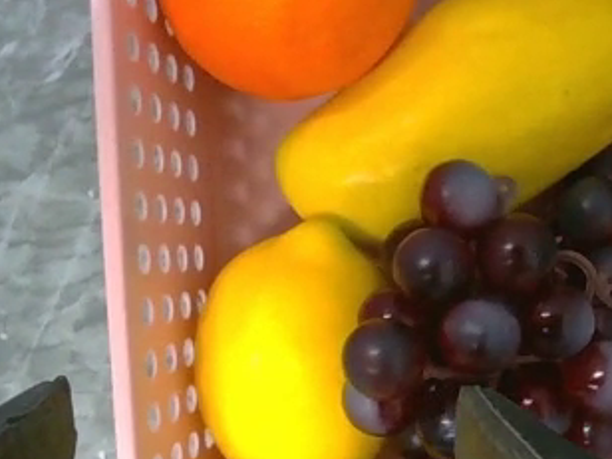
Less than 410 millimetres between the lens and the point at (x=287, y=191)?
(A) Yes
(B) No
(A)
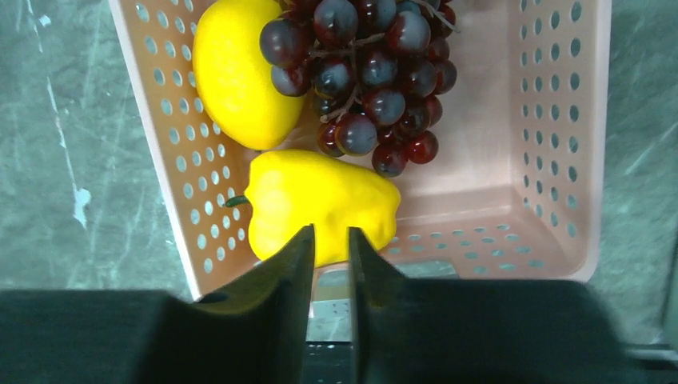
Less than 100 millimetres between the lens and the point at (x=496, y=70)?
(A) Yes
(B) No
(B)
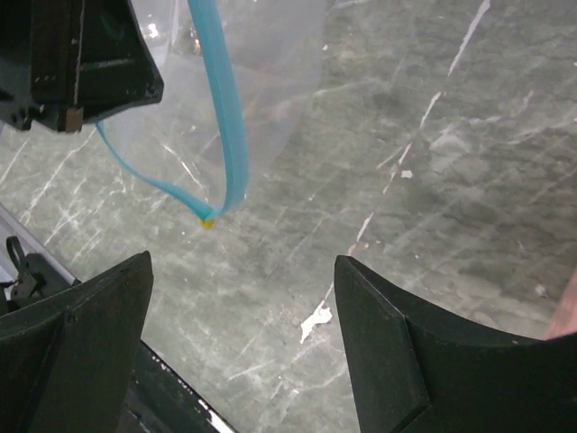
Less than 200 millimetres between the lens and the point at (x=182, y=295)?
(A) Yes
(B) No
(B)
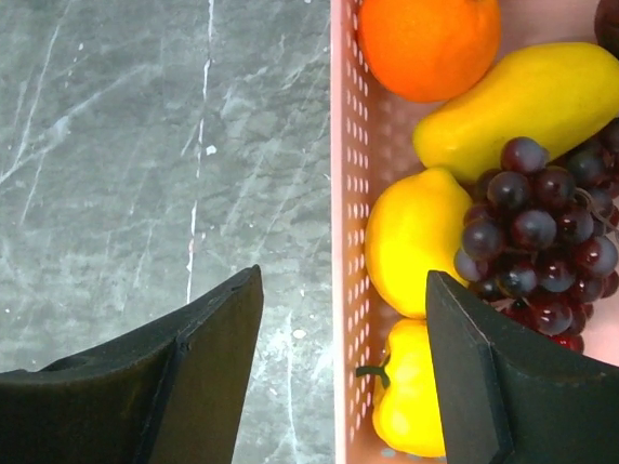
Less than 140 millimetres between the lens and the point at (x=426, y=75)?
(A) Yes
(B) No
(B)
